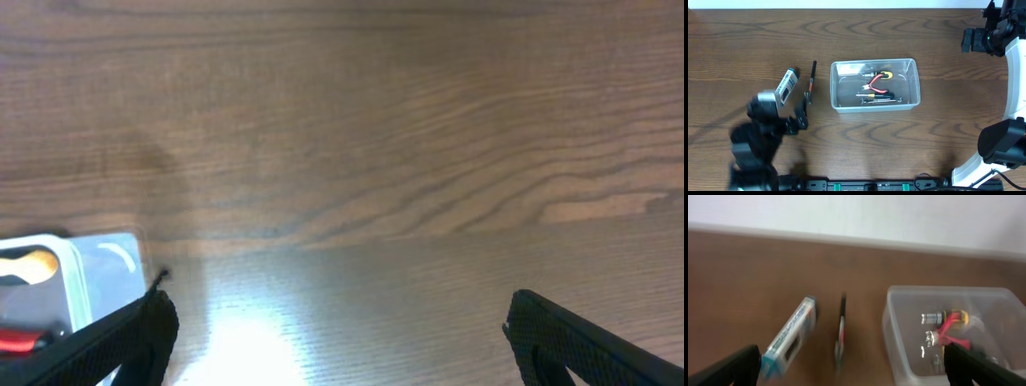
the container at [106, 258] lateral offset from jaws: Left: 21.5 centimeters.
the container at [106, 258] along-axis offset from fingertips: 19.0 centimeters.
